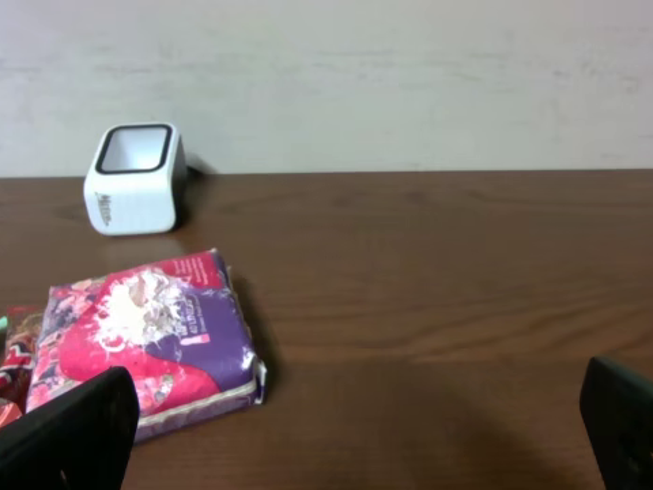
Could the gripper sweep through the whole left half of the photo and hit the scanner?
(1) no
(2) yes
2
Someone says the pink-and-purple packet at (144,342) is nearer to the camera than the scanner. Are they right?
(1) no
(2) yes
2
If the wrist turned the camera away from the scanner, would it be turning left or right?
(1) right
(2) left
1
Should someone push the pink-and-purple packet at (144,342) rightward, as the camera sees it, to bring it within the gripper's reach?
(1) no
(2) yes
2
